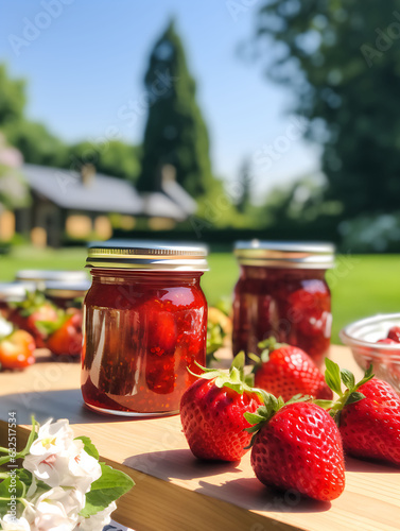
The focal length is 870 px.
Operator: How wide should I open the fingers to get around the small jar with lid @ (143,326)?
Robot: approx. 7.0 cm
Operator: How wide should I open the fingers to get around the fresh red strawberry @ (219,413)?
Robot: approx. 3.6 cm
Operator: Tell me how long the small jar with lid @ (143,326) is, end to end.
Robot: approx. 9.9 cm
